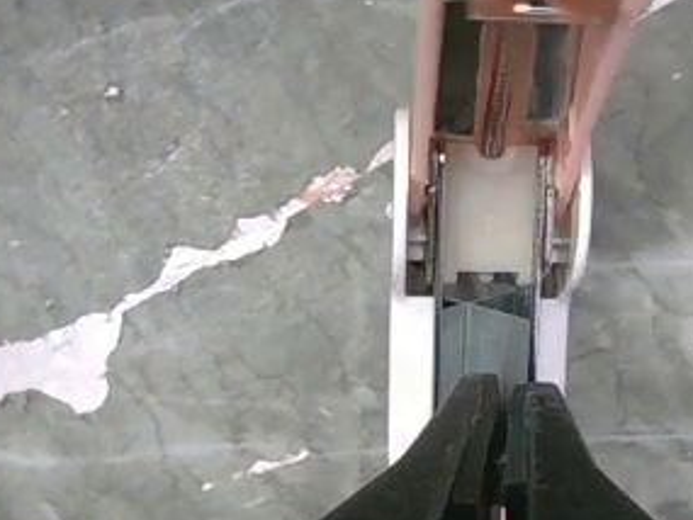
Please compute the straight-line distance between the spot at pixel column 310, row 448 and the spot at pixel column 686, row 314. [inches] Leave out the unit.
2.6
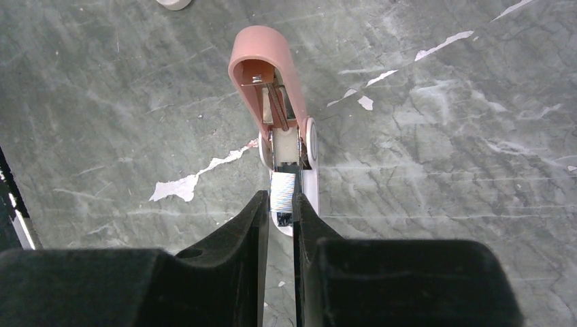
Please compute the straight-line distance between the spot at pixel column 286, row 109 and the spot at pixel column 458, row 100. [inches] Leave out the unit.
3.6
